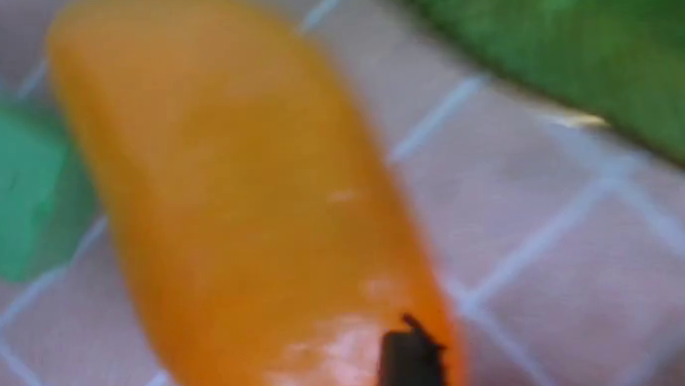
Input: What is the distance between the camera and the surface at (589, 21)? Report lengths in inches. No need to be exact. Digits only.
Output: 9
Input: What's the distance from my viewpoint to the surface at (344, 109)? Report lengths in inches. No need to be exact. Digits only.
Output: 8
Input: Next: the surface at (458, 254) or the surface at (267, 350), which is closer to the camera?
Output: surface at (267, 350)
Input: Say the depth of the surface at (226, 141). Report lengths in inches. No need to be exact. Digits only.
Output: 7
